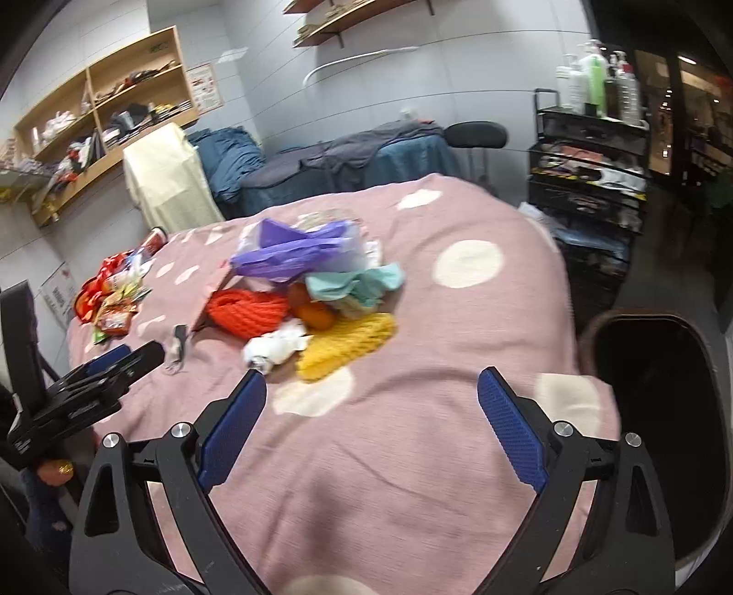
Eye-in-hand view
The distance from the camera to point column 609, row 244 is 22 in.
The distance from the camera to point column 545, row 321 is 8 in.
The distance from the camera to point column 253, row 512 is 5 in.
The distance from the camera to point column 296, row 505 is 5 in.
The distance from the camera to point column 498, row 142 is 40 in.
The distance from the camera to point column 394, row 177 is 40 in.
